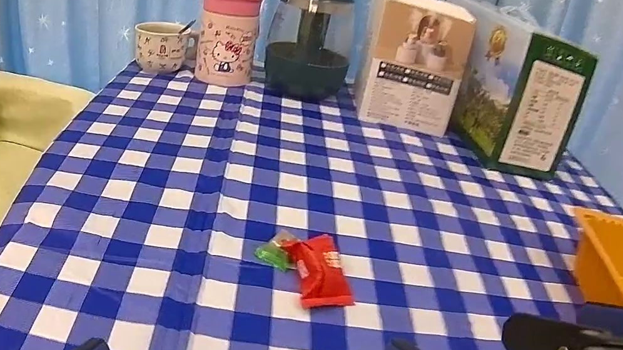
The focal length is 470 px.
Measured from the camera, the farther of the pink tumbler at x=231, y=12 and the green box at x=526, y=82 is the pink tumbler.
